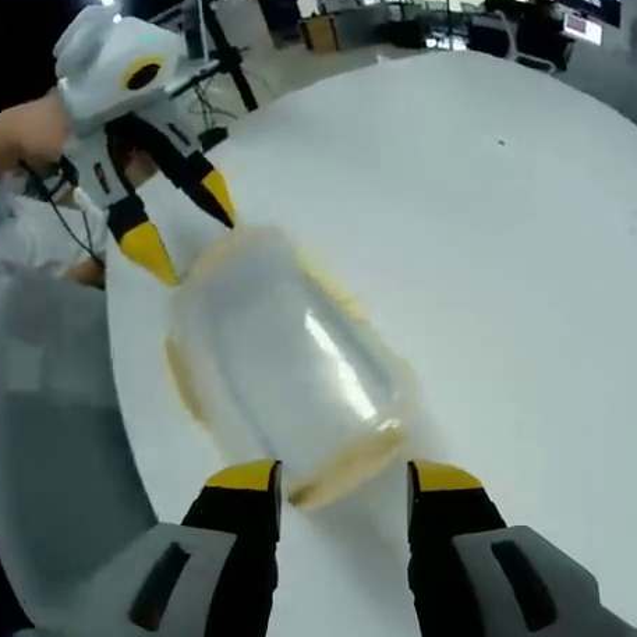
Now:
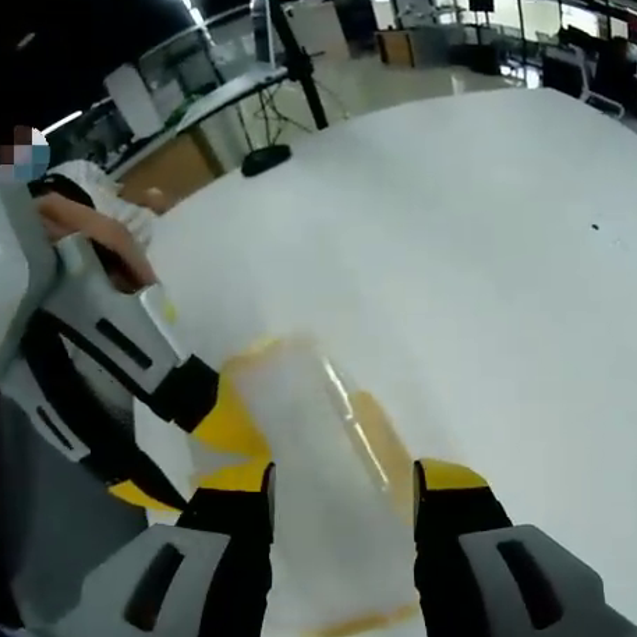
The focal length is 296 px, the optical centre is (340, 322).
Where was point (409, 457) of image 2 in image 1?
[371, 322]
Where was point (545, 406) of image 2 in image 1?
[482, 265]
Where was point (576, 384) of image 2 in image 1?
[507, 247]
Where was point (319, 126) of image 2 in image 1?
[251, 109]
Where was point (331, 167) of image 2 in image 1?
[268, 134]
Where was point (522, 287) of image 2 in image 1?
[442, 187]
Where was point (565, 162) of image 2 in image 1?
[477, 100]
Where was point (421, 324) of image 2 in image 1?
[360, 224]
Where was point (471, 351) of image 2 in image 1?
[407, 235]
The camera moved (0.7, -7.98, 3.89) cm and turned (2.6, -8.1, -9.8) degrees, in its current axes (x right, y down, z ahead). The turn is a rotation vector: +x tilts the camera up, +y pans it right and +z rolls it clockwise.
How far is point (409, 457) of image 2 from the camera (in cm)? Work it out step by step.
Match in image 1: (371, 322)
Lens distortion: too large to triangulate
Depth by eye ≈ 19.4 cm
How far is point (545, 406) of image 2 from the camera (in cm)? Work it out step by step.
Match in image 1: (482, 265)
Lens distortion: too large to triangulate
Depth by eye ≈ 18.2 cm
